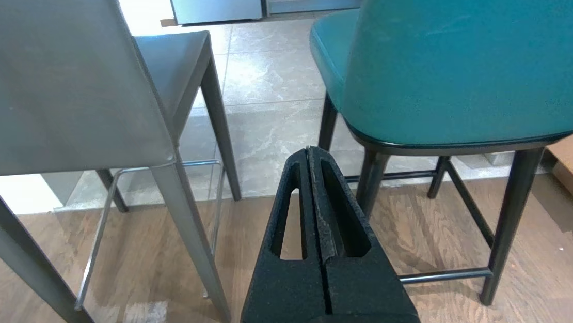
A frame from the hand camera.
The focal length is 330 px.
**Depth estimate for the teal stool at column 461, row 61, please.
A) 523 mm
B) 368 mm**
B

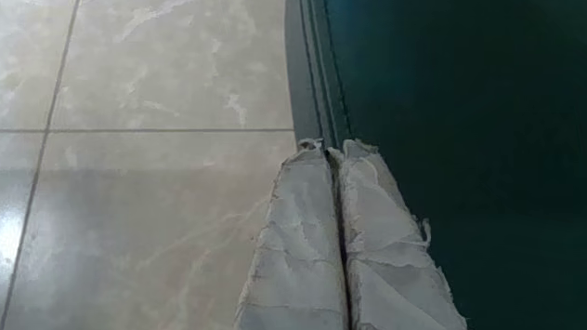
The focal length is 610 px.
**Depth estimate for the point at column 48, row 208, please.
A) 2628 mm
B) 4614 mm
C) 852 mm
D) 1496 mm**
C

